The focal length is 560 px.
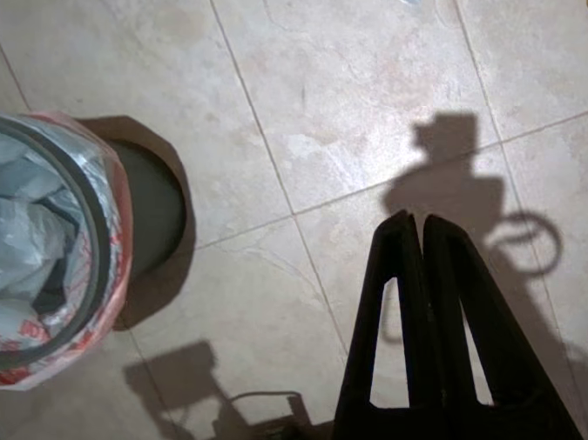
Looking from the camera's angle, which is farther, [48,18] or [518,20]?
[48,18]

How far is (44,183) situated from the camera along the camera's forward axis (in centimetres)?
75.0

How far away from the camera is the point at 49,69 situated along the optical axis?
2.797 ft

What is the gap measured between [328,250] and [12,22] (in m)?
0.536

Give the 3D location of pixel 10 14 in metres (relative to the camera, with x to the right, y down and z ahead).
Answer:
(-0.381, -0.280, 0.852)

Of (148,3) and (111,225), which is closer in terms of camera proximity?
(111,225)

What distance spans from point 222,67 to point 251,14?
79 mm

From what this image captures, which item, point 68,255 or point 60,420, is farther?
point 60,420

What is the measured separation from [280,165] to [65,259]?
0.297 metres

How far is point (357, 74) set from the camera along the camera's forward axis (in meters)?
0.756

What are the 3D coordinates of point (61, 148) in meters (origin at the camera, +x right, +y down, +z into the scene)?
(-0.218, -0.067, 0.581)

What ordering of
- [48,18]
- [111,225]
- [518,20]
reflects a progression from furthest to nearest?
[48,18] > [518,20] > [111,225]

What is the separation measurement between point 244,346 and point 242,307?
0.202 feet

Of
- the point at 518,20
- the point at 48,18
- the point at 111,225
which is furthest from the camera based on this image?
the point at 48,18

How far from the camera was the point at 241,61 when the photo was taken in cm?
78.8

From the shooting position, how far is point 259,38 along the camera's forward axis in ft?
2.553

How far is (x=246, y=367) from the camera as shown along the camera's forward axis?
858 millimetres

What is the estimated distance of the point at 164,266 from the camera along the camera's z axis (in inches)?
33.89

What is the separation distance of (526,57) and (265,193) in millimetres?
394

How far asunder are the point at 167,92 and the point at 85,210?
293 mm

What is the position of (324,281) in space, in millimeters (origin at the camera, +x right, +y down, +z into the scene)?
(45, 89, 810)

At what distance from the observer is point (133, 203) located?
0.687m

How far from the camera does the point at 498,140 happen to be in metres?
0.726
